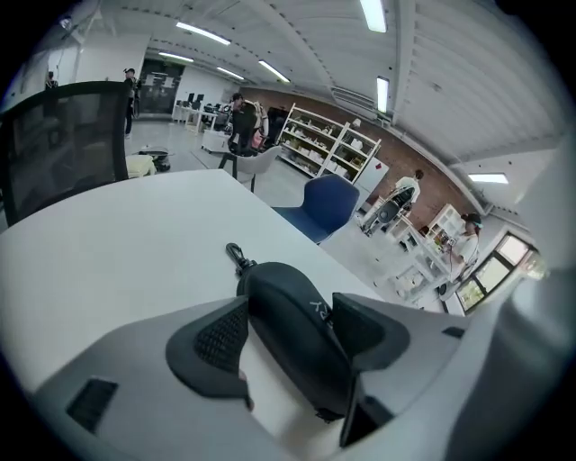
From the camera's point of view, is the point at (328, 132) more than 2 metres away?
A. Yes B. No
A
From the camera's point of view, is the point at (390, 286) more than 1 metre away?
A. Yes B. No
A
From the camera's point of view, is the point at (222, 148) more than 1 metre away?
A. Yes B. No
A
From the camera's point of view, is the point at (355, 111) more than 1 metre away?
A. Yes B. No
A
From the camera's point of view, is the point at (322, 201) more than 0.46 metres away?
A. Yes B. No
A
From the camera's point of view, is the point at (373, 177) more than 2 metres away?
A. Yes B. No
A
